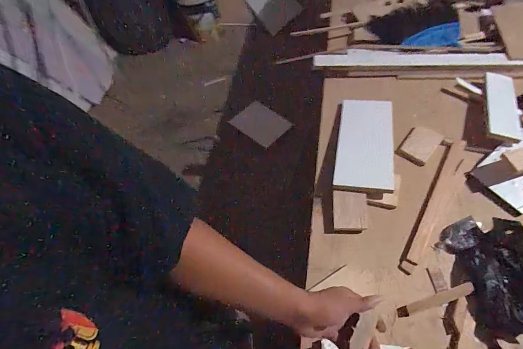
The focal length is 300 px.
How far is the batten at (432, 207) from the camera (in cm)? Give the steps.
Edges: (463, 141), (407, 275)
True span: about 36.6 cm
Span in pixels = sqrt((463 - 407)^2 + (275 - 141)^2) = 145 px
Depth = focal length * true span / span in pixels = 300 * 36.6 / 145 = 75.7 cm
